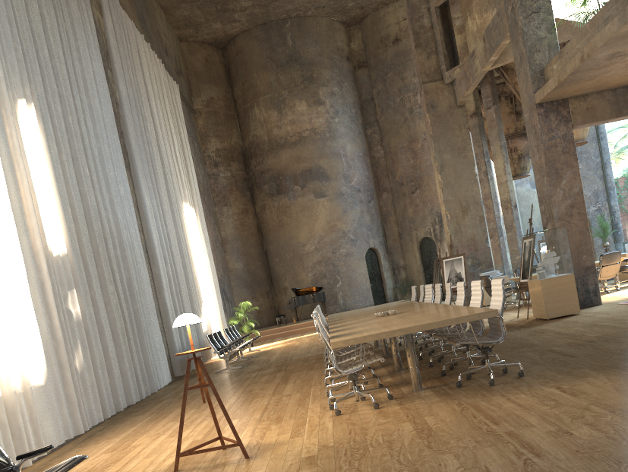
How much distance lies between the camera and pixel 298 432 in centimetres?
604

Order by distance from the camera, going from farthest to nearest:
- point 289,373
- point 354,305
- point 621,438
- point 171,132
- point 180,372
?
1. point 354,305
2. point 171,132
3. point 180,372
4. point 289,373
5. point 621,438

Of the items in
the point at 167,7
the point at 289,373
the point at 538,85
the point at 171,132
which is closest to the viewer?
the point at 289,373

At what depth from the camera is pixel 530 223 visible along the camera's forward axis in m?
12.8

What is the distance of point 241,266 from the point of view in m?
26.4

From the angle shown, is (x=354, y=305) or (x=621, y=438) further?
(x=354, y=305)

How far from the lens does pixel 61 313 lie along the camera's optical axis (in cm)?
852

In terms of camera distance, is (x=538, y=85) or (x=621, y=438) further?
(x=538, y=85)

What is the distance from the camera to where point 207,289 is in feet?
64.3

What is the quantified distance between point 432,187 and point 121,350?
707 inches

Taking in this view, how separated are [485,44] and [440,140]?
394 cm

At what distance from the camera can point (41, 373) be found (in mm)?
7631

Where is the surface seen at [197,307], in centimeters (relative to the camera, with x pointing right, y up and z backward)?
(-306, -187, -1750)

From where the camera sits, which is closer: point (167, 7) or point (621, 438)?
point (621, 438)

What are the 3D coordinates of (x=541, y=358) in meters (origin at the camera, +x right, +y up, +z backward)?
(2.63, -1.39, -7.49)

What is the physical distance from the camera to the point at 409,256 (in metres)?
27.3

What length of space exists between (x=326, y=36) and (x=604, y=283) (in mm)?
15646

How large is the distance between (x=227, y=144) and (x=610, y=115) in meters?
17.2

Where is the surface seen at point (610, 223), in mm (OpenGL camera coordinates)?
(8355, 367, -18836)

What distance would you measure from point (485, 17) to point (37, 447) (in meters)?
14.1

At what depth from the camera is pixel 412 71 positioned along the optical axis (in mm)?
26638

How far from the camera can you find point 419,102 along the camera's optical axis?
26.5 m

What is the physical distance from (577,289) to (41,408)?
9421 millimetres
